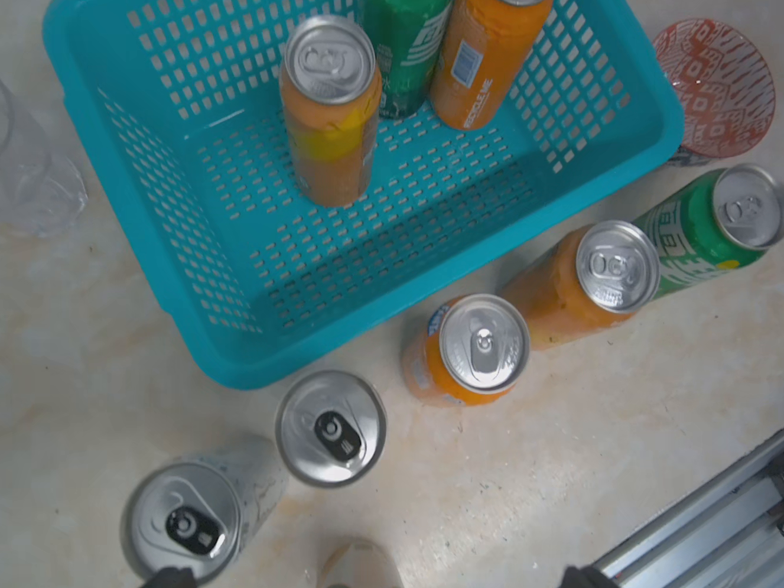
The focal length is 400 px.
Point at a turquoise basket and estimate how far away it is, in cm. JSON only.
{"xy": [276, 276], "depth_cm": 33.0}
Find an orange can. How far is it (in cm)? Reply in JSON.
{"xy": [500, 13], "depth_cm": 25.0}
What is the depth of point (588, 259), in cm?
23.8
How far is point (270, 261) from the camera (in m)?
0.331
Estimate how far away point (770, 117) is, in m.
0.324
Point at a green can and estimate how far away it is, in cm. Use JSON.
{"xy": [721, 222], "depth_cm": 24.6}
